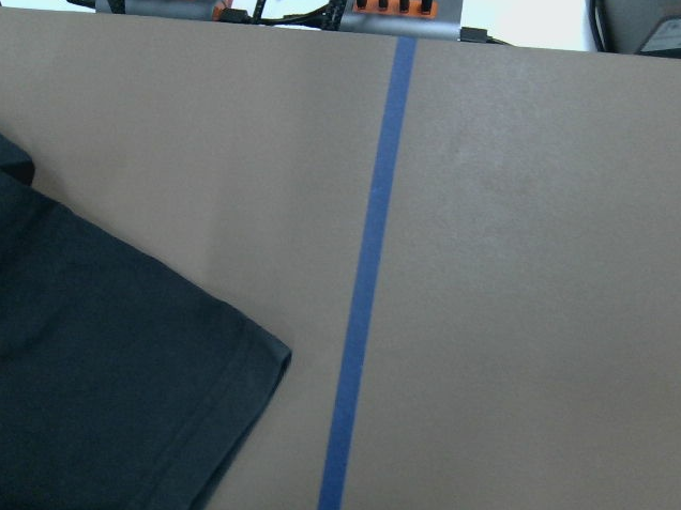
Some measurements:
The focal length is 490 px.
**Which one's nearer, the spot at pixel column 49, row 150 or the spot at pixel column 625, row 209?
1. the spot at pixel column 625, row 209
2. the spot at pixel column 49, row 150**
1.

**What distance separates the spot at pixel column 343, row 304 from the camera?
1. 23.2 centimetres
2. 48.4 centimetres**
1.

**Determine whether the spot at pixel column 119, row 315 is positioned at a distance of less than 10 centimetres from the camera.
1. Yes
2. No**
2.

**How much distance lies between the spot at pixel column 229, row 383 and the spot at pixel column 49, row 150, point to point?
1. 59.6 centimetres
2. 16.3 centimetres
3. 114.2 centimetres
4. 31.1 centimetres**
2.

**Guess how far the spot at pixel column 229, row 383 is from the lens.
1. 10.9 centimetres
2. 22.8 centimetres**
2.

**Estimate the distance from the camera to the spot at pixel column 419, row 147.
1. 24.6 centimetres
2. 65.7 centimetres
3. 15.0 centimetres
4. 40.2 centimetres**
1.

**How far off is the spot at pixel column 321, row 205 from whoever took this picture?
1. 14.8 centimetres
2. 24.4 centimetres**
2.

